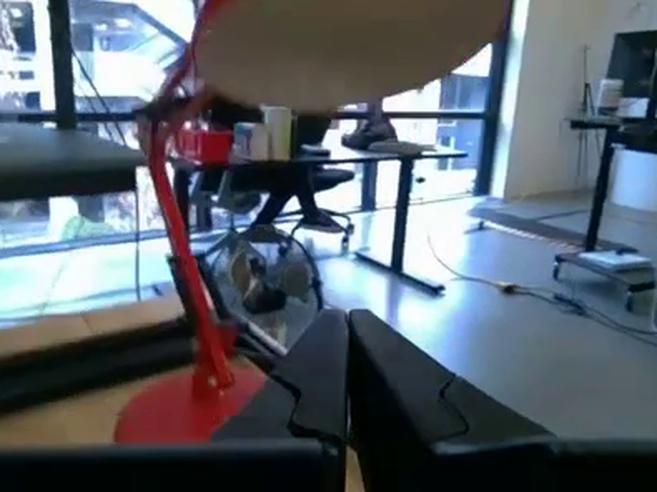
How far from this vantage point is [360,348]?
87mm

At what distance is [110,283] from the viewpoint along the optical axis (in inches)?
114.13

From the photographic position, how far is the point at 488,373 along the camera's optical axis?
8.040 ft

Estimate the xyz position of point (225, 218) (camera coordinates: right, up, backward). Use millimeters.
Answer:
(-603, 160, -3114)

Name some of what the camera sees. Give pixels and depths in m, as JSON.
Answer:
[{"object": "red desk lamp", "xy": [340, 4], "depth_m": 0.182}]

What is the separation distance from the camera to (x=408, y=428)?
0.066 metres

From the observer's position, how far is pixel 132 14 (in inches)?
118.93

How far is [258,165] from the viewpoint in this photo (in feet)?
7.822

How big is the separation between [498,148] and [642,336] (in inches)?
104.46

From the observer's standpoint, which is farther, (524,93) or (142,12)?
(524,93)

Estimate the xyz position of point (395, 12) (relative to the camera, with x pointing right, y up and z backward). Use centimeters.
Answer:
(2.3, 8.3, -19.0)

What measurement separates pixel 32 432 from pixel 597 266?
11.739ft

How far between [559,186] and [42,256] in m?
4.631

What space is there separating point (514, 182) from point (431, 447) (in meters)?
5.461

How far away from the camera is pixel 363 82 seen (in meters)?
0.239

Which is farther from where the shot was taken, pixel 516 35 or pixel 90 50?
pixel 516 35

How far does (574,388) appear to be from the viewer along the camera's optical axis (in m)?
2.373

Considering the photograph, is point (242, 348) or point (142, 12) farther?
point (142, 12)
